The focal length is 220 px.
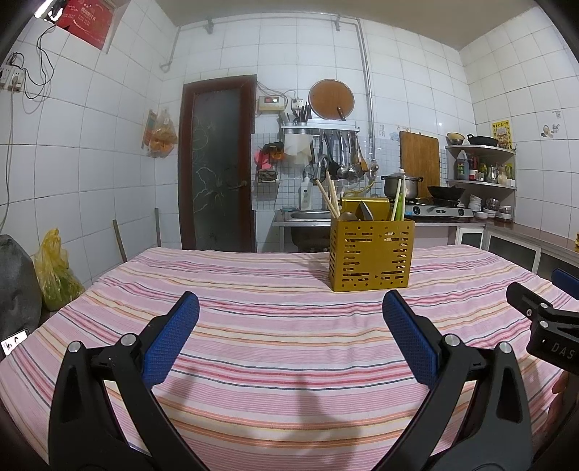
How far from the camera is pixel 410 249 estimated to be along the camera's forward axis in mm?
371

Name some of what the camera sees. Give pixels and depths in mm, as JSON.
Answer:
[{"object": "yellow perforated holder", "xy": [370, 255], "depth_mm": 374}, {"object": "dark door", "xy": [216, 163], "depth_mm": 1651}]

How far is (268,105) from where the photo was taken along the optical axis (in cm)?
152.0

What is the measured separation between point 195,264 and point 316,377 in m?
0.39

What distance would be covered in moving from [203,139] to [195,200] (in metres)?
0.50

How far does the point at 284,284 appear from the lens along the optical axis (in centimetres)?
40.6

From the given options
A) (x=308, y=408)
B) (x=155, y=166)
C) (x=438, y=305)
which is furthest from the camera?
(x=155, y=166)

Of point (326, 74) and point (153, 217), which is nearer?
point (326, 74)

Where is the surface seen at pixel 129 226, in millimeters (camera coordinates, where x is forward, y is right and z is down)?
(1305, -1144, -30)

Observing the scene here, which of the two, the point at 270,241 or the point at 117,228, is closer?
the point at 117,228

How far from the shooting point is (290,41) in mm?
1421

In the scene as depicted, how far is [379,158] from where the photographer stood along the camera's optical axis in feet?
5.33

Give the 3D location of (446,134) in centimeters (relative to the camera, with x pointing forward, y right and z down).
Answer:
(158.7, 148.2, -90.9)

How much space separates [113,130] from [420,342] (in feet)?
5.53

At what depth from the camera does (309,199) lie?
163.7 centimetres

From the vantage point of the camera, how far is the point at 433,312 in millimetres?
278

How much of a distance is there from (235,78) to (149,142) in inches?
34.38

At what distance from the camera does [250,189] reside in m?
1.68
